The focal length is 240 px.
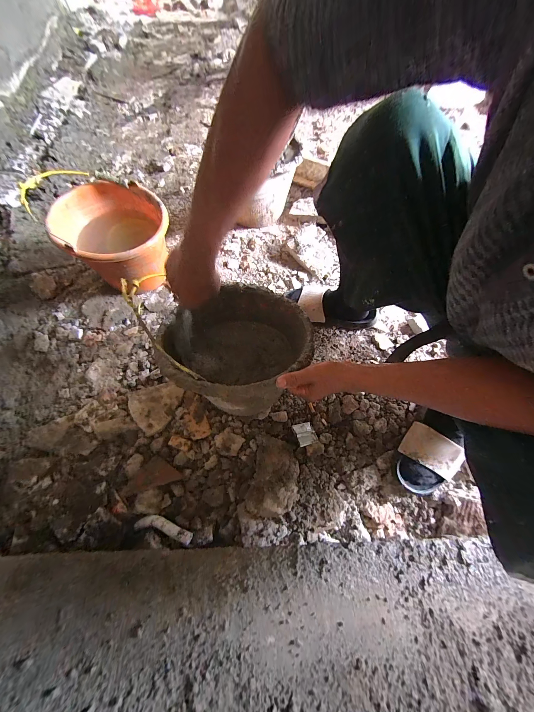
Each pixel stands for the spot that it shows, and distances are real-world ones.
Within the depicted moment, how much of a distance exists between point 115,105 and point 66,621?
1900mm

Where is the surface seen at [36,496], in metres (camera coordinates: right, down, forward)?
(-0.505, 0.307, 0.526)

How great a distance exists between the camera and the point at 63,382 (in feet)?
2.051

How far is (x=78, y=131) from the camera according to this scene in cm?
106.7

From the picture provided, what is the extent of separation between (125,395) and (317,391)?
1.624 feet

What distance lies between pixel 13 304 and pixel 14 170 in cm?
62.3

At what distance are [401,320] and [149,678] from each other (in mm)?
877

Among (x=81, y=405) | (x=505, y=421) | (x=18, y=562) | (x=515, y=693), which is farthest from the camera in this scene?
(x=81, y=405)

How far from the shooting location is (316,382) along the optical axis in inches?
14.68

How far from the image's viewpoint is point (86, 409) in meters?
0.584

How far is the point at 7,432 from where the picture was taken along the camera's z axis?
0.590m

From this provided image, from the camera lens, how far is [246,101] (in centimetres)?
21.4

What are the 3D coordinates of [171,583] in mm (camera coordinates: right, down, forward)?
(-158, 379, 399)

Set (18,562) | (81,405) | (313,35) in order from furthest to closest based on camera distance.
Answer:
(81,405) → (18,562) → (313,35)

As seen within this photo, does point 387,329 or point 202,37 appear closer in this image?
point 387,329

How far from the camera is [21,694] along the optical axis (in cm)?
35.4

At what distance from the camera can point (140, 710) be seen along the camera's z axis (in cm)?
34.5

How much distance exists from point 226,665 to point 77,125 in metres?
1.847

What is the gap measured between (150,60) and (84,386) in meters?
1.853

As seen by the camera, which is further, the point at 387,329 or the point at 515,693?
the point at 387,329

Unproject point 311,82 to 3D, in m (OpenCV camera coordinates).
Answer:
(0.035, -0.219, 0.192)

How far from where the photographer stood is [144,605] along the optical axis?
39.0 cm
